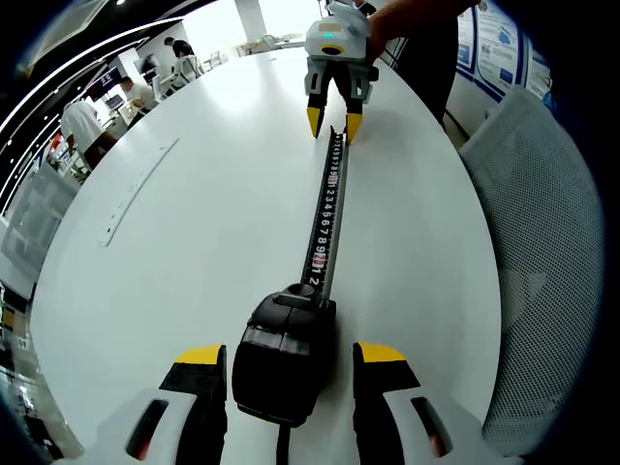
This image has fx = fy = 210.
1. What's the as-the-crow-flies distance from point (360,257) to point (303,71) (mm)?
691
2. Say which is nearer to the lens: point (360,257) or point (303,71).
point (360,257)
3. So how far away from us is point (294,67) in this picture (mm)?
567
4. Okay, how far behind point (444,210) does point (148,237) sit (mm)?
42
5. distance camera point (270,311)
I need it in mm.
103
